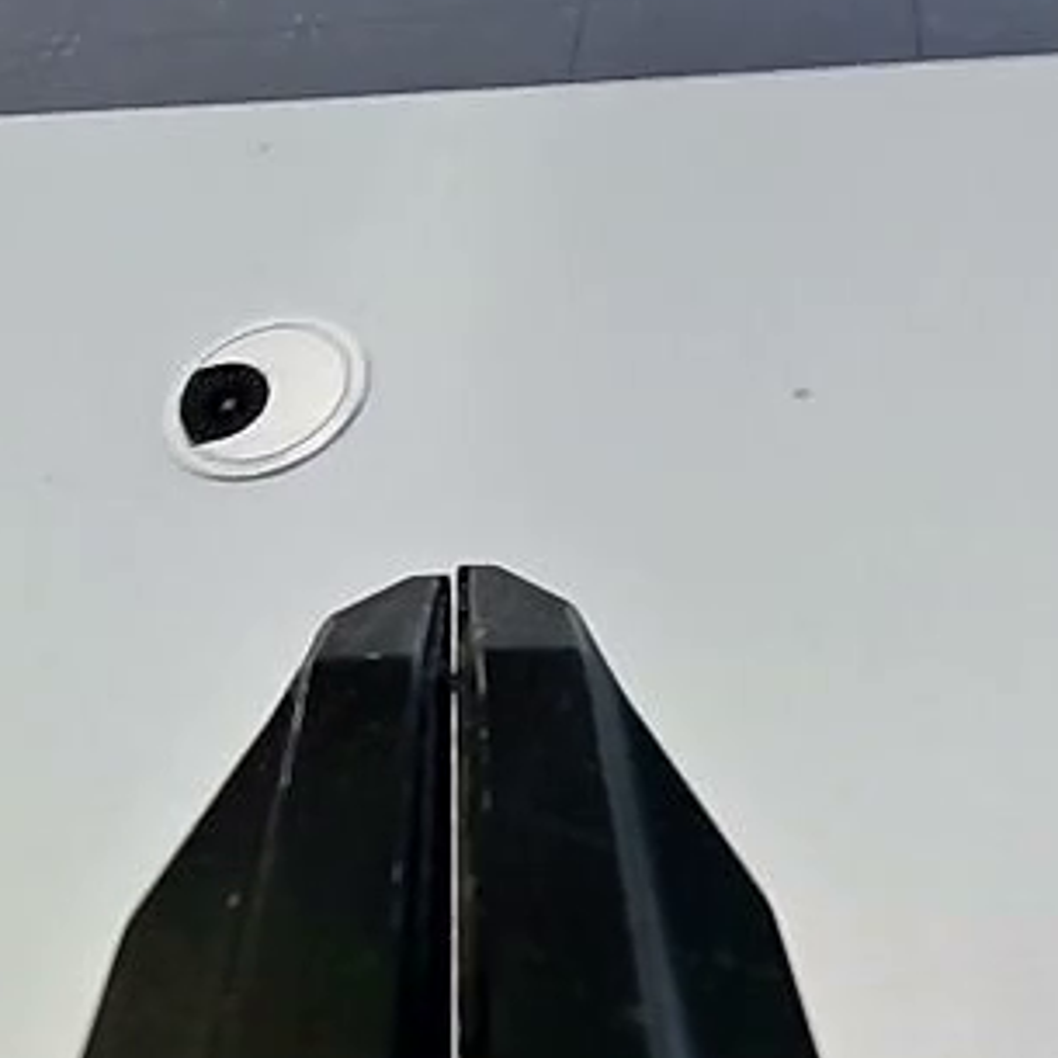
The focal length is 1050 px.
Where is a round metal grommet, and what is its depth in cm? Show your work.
Pixel: (282, 386)
Opposite edges: (170, 447), (359, 352)
Span in the image = sqrt((359 - 170)**2 + (447 - 352)**2) = 212 px
True span ~ 5.9 cm
Depth = focal length * true span / span in the image = 1050 * 5.9 / 212 = 29.2 cm
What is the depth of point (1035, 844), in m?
0.19
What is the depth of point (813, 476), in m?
0.24
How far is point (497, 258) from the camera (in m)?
0.31
